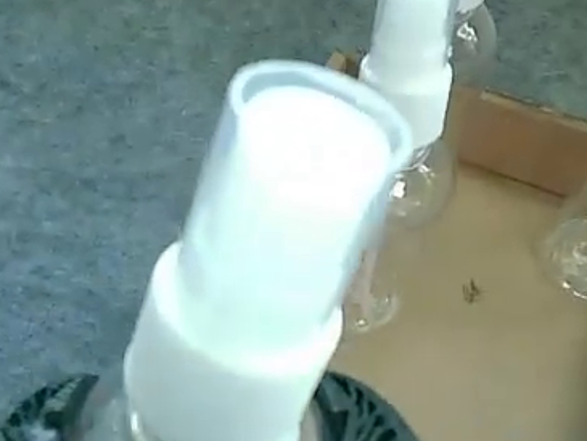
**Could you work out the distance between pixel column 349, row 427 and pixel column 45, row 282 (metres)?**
They're about 0.21 m apart.

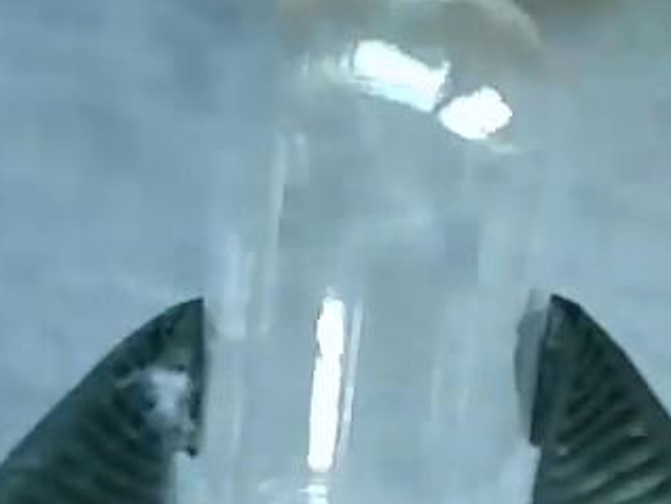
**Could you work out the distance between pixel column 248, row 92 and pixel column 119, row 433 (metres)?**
They're about 0.13 m apart.

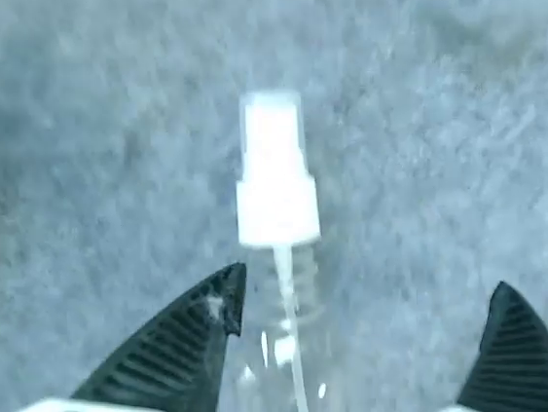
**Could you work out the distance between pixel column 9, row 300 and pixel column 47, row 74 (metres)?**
They're about 0.08 m apart.

